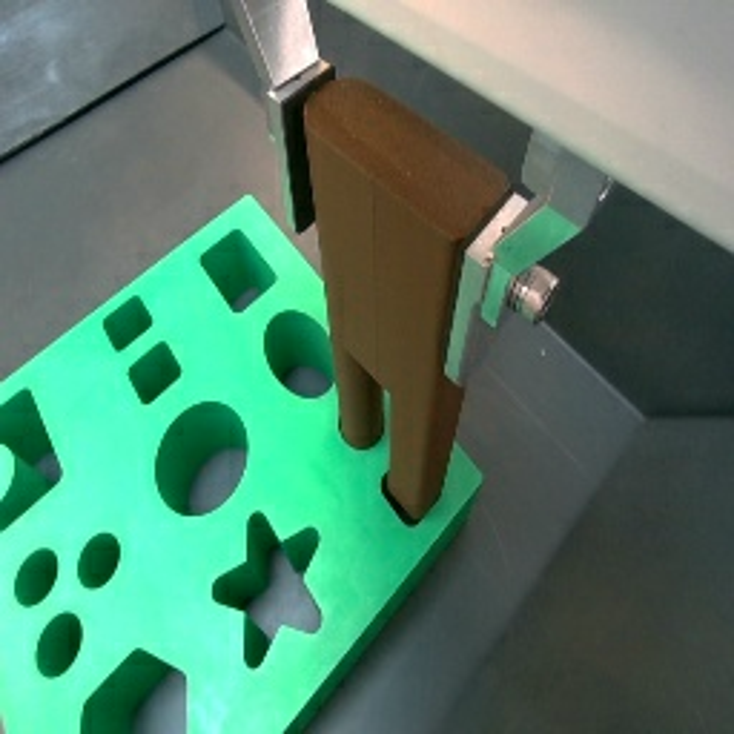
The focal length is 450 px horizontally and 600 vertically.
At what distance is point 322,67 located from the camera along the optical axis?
0.139 meters

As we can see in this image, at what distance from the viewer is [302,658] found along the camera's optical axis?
0.683 ft

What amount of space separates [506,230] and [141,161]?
420mm

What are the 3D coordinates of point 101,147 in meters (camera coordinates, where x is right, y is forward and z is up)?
(-0.253, 0.437, 0.162)

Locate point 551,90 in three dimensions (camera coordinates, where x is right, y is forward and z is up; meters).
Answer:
(0.031, 0.071, 0.033)

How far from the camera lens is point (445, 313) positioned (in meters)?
0.124

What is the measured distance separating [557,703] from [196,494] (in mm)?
222

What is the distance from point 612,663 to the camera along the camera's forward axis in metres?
0.195

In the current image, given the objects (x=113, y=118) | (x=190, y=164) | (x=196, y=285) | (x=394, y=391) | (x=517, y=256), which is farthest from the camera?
(x=113, y=118)

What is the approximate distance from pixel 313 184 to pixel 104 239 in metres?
0.322

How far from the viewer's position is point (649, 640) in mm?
192

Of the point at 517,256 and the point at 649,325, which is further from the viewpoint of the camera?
the point at 649,325

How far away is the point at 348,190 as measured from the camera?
5.08 inches

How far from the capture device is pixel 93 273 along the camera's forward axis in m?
0.371

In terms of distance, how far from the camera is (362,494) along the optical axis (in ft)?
0.786

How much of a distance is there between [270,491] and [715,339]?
25.3 centimetres

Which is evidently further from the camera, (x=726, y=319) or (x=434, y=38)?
(x=726, y=319)

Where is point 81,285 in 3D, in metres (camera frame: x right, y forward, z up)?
(-0.228, 0.366, 0.050)

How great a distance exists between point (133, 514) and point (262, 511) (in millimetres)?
70

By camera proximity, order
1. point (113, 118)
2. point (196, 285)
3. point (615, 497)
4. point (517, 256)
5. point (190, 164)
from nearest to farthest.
point (517, 256) < point (615, 497) < point (196, 285) < point (190, 164) < point (113, 118)

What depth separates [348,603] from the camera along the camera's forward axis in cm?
21.8

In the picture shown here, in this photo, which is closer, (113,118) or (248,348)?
(248,348)

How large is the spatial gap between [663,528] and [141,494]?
0.277 metres
